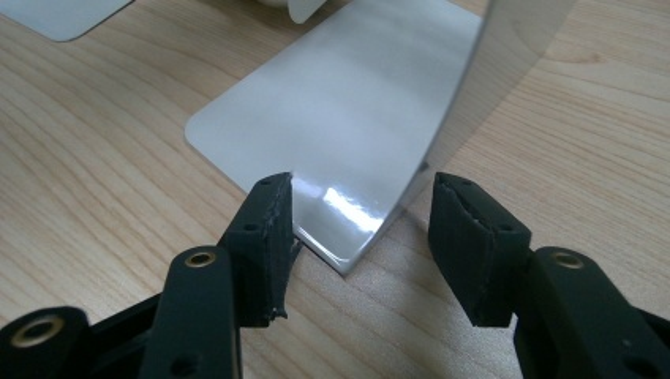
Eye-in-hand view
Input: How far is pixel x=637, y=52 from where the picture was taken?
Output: 6.0 inches
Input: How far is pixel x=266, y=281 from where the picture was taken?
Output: 2.8 inches
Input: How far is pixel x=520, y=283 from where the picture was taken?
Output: 2.7 inches
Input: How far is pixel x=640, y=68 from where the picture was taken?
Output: 5.8 inches
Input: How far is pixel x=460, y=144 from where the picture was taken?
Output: 5.0 inches
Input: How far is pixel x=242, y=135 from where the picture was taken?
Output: 5.1 inches
